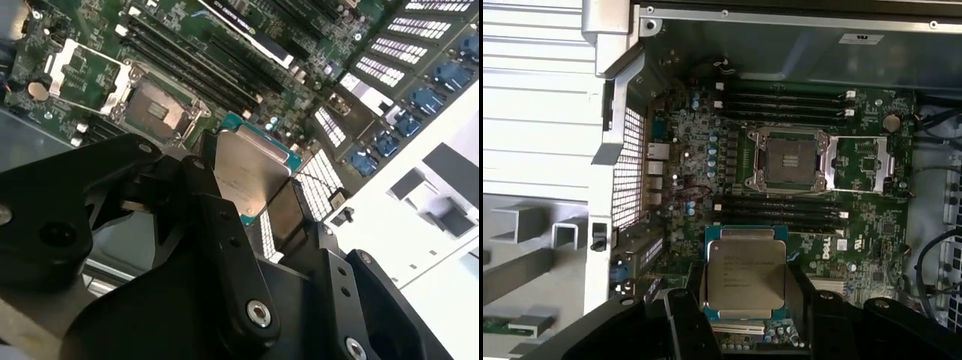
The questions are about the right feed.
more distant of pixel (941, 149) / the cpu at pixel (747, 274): pixel (941, 149)
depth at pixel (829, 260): 35.1 cm
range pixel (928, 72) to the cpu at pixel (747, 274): 28.1 cm
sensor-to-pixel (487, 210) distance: 37.2 cm
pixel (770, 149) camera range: 34.4 cm
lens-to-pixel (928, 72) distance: 29.1 cm
